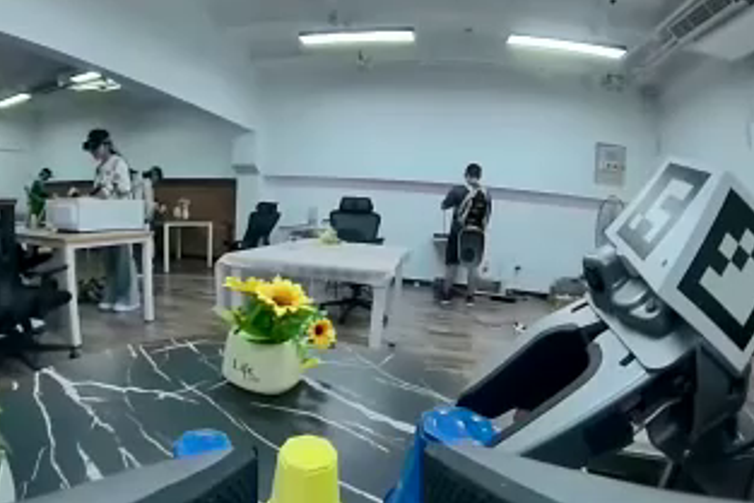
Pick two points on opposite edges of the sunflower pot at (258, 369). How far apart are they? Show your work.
Real size: about 11.9 cm
Edges: (225, 358), (301, 371)
Apparent size = sqrt((301 - 225)^2 + (371 - 358)^2) = 77 px
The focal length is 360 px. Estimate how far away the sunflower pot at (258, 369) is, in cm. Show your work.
Distance from the camera = focal length * real size / apparent size = 360 * 11.9 / 77 = 55.6 cm
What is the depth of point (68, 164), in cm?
536.0
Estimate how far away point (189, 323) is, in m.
2.935
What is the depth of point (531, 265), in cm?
459.7
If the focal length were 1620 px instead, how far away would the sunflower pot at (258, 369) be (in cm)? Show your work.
Distance from the camera = focal length * real size / apparent size = 1620 * 11.9 / 77 = 250.4 cm
